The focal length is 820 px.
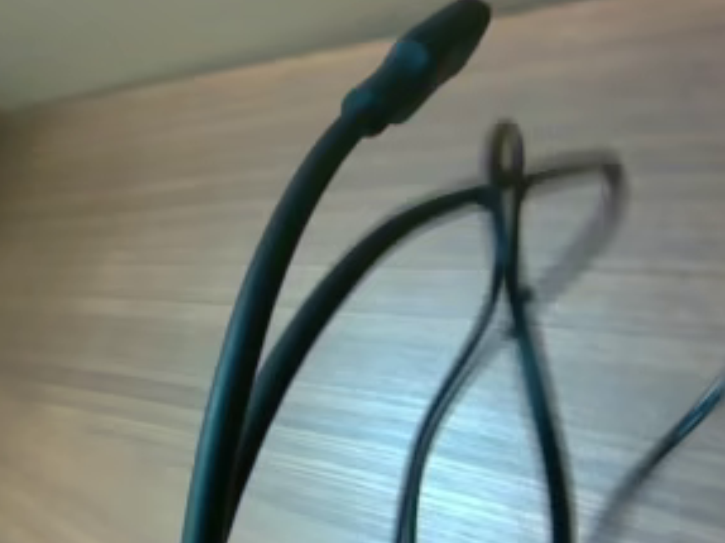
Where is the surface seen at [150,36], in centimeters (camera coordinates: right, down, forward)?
(-16.0, -17.8, 61.2)

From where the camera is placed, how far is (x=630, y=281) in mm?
361

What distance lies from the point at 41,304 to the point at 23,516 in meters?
0.18

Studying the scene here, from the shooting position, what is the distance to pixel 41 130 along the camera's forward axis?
768 mm

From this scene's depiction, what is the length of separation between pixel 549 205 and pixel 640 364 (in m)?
0.09

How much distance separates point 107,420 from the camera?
0.52 m

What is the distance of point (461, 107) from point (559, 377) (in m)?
0.16

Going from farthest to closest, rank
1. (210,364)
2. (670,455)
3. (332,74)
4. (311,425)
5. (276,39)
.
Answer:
(276,39)
(332,74)
(210,364)
(311,425)
(670,455)

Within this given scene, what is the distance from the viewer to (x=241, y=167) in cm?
54.8

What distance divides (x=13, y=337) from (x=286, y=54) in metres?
0.32

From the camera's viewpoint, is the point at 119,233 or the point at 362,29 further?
the point at 119,233

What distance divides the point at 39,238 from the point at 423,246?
1.317 ft

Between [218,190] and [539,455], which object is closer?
[539,455]

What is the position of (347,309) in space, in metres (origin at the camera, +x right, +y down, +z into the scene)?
(-0.010, 0.020, 0.443)

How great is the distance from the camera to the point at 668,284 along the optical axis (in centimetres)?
35.2

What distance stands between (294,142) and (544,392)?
9.52 inches

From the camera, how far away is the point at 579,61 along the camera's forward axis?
42.2 centimetres

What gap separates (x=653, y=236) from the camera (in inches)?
14.32

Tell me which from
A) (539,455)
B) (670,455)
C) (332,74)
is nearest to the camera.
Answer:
(670,455)

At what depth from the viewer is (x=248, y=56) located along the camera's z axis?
0.60 meters

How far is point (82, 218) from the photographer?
652 mm

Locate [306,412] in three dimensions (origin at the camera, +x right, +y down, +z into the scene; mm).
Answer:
(-30, 74, 430)

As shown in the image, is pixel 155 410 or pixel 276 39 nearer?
pixel 155 410
